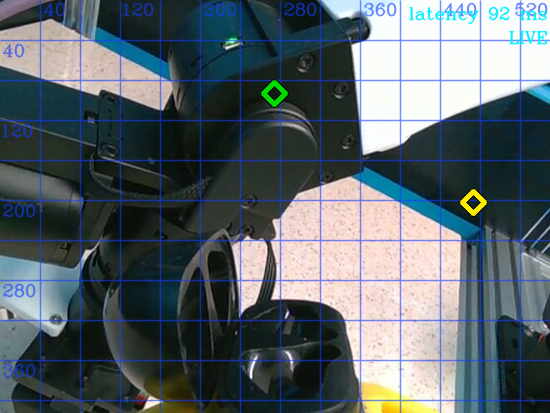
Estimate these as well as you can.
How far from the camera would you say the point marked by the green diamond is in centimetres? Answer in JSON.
{"estimate_cm": 16.5}
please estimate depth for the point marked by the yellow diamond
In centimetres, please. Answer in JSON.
{"estimate_cm": 74.6}
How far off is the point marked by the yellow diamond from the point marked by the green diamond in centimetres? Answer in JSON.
{"estimate_cm": 65.7}
